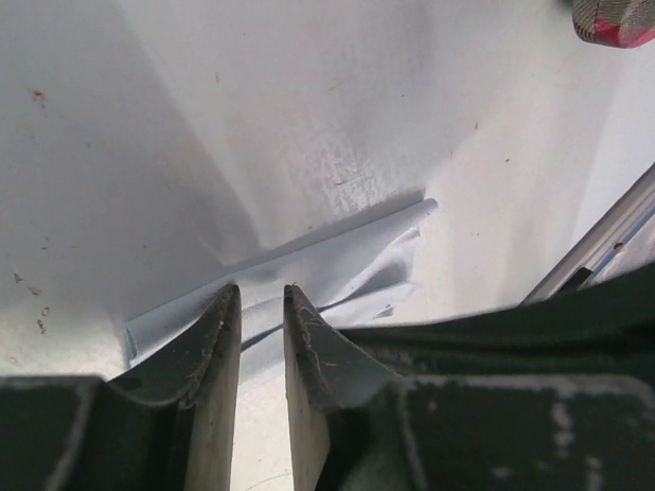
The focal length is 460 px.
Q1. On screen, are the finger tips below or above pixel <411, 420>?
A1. above

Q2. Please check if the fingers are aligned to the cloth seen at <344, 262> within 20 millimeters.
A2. no

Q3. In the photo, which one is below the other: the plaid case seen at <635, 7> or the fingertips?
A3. the fingertips

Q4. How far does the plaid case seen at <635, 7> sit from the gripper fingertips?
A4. 166 millimeters

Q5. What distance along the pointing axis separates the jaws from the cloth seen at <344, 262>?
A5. 25 millimeters

